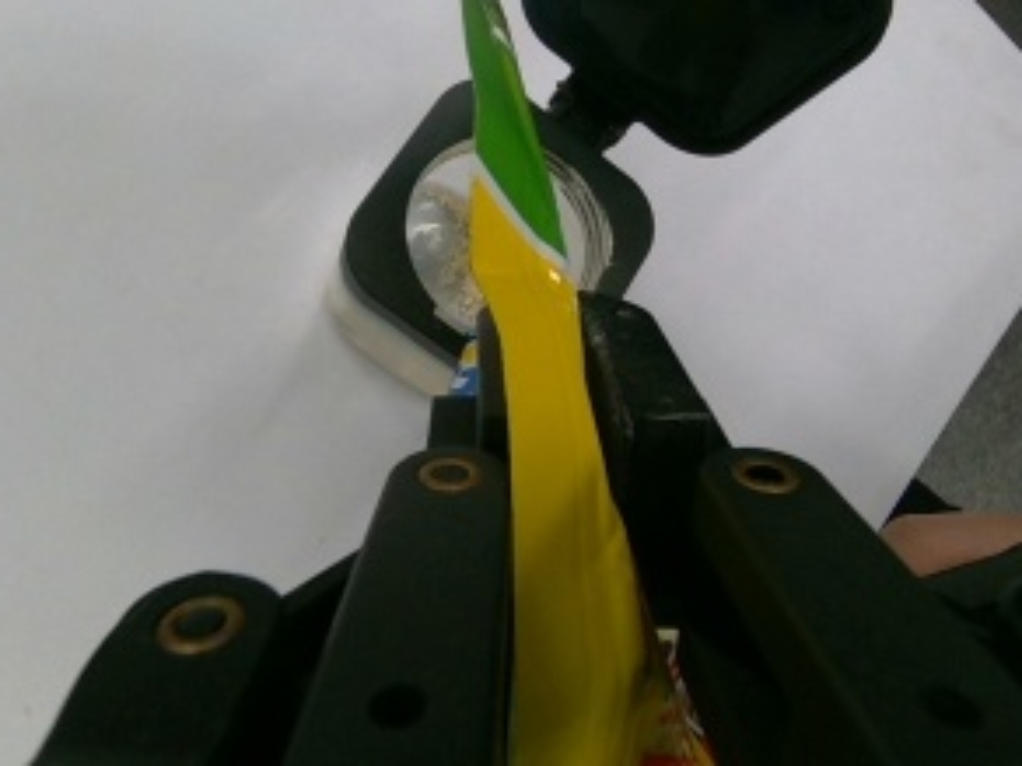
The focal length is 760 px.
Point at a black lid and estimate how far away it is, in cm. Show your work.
Location: (708, 22)
Edge pixels: (544, 40), (876, 40)
Size in pixels = 876 − 544 = 332 px
Real size ≈ 8.2 cm
Distance = focal length × real size / size in pixels = 760 × 8.2 / 332 = 18.8 cm
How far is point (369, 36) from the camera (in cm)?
29.0
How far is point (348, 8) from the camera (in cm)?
28.9
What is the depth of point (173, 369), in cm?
25.8
